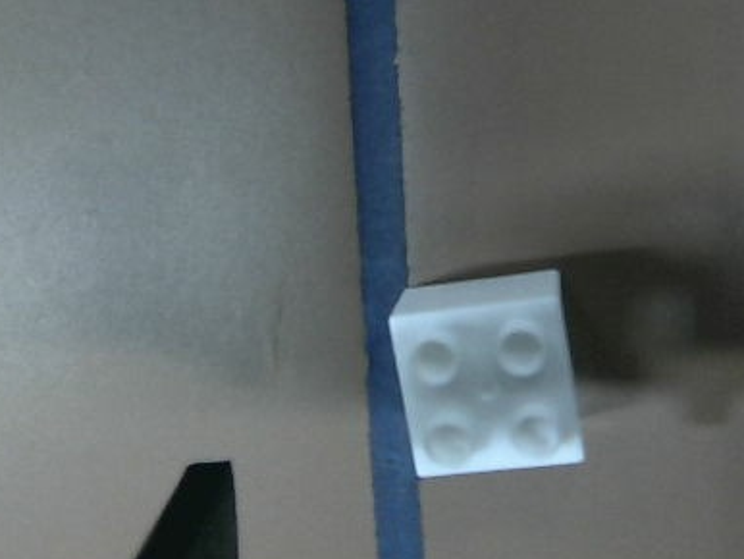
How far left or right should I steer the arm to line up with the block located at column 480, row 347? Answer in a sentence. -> The arm's lateral step to align the jaws with the block located at column 480, row 347 is 0.5 cm left.
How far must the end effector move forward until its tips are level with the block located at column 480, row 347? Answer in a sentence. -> Along where the gripper points, the separation between its tips and the block located at column 480, row 347 is 0.8 cm.
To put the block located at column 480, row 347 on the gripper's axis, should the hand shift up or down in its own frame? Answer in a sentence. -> In the tool frame, pointing straight at the block located at column 480, row 347 requires the gripper to move up.
